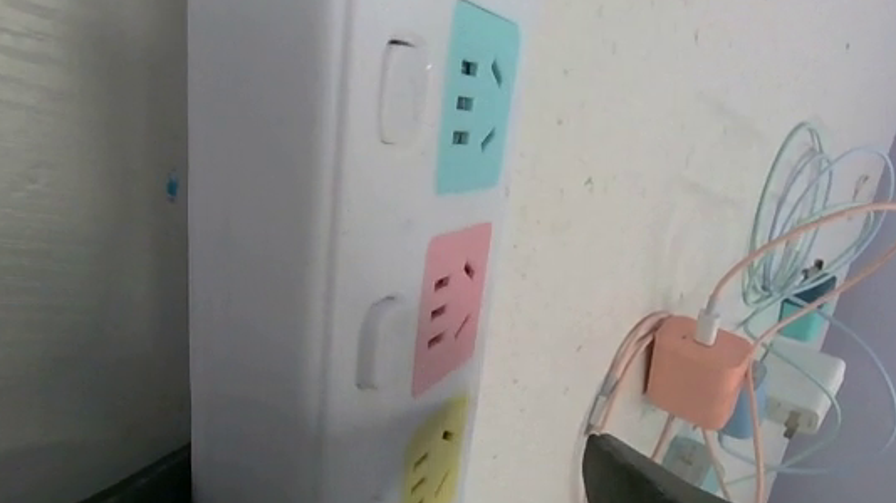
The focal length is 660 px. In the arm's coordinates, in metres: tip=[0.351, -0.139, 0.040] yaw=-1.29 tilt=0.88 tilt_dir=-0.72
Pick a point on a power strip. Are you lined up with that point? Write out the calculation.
Power strip: at (354, 69)
Spot straight below the gripper: (402, 443)
Gap right in the image: about -0.023 m
Gap up in the image: about 0.078 m
Image right, in the arm's axes = (cos(yaw), sin(yaw)) = (cos(-1.29), sin(-1.29)) = (0.277, -0.961)
Image up, in the arm's axes = (-sin(yaw), cos(yaw)) = (0.961, 0.277)
Move = gap right * image right + gap up * image up = -0.023 * (0.277, -0.961) + 0.078 * (0.961, 0.277) = (0.069, 0.044) m
Target = tip + move = (0.351, -0.139) + (0.069, 0.044) = (0.420, -0.095) m
Distance to move = sqrt(0.069^2 + 0.044^2) = 0.082 m
Lined up (within 0.02 m)? 0.082 >= 0.02, so no
